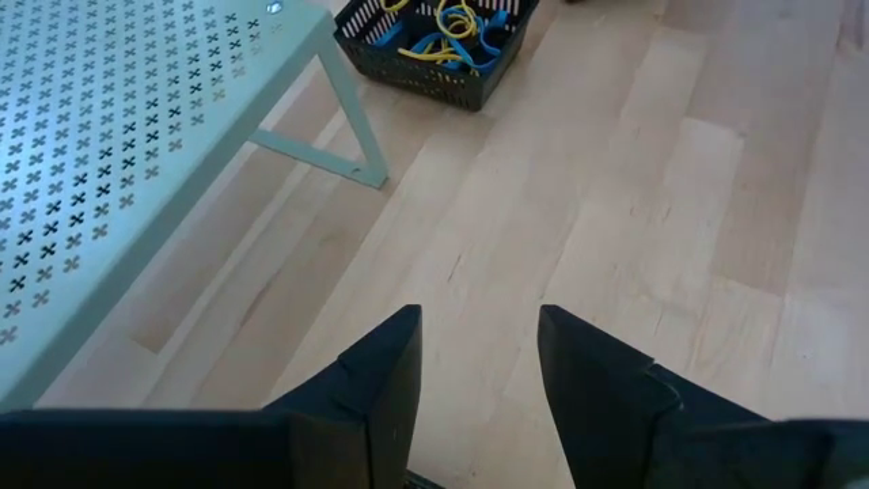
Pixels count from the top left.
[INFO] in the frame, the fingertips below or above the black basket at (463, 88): below
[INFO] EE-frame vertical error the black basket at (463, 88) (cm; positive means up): 5.6
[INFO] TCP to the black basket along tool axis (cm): 28.7
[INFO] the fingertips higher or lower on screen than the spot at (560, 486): higher
